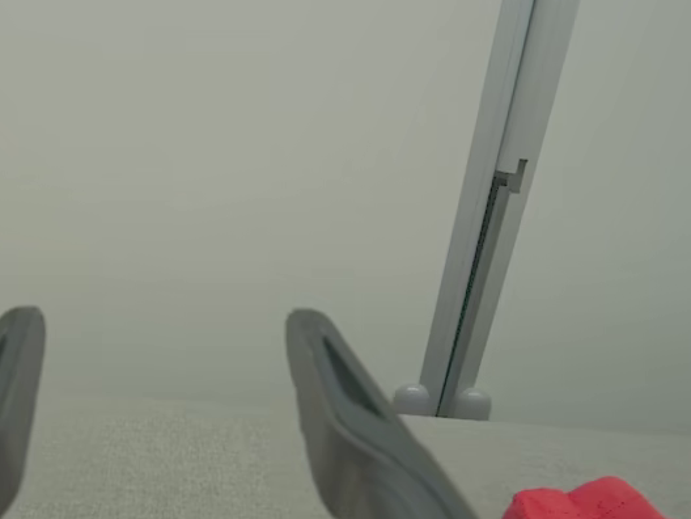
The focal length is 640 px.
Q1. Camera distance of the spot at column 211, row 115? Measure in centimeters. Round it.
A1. 62 centimeters

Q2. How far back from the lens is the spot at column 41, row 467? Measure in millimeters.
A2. 323 millimeters

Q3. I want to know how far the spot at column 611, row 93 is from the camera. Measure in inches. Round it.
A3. 27 inches

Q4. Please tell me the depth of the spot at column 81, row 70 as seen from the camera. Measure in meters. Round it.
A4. 0.58 meters

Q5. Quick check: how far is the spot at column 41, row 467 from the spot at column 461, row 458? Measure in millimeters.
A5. 251 millimeters

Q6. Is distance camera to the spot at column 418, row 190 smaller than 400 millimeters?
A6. no

